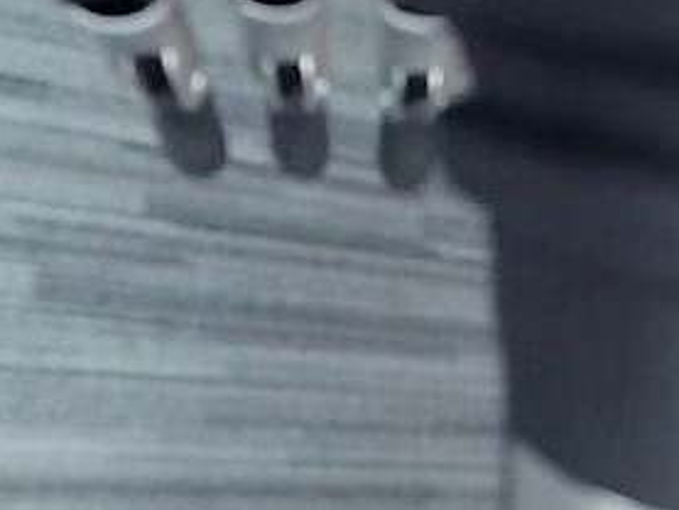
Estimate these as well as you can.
How far is the surface at [631, 94] to the surface at [28, 82]? 25.2 in
how far the surface at [167, 23] from the surface at [72, 114] 21.3 in
how far away is the surface at [180, 342] from the camera in this shot 23.2 in
The surface at [631, 94] or the surface at [167, 23]: which one is farther away from the camera? The surface at [167, 23]
For this image, is the surface at [155, 180] less than 40 in away from the camera? (Y/N) Y
Depth reading at the surface at [361, 425]? 23.9 in
In this picture, how far from the camera is the surface at [72, 114]? 24.3 in
Depth estimate for the surface at [28, 82], please. 24.2 in
